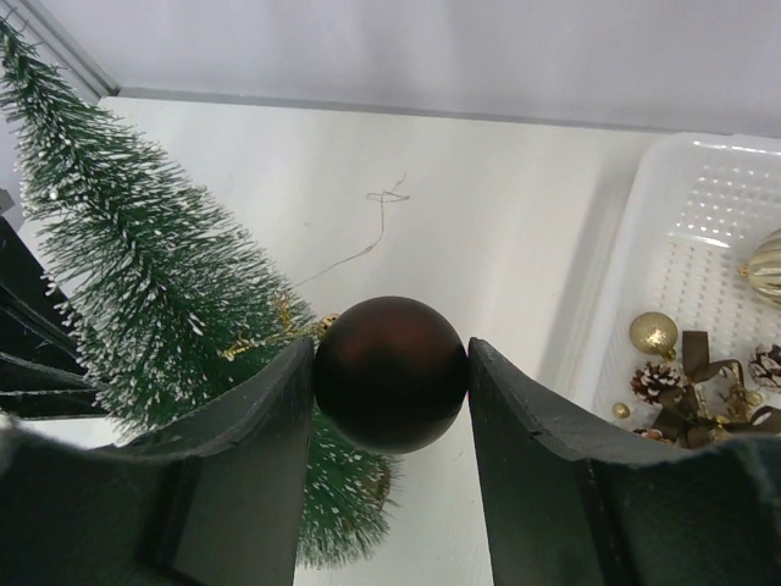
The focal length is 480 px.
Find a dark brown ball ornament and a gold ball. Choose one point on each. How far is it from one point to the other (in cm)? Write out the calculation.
Dark brown ball ornament: at (392, 357), depth ≈ 13.4 cm
Gold ball: at (652, 330), depth ≈ 40.7 cm
Gap across the image ≈ 22.1 cm
Depth gap = 40.7 − 13.4 = 27.3 cm
Straight-line distance = √(gap across the image² + depth gap²) = √(22.1² + 27.3²) = 35.1 cm
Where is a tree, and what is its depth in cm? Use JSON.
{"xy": [172, 283], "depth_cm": 16.8}
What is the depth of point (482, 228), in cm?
52.6
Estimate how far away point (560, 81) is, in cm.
52.6
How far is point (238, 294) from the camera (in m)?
0.179
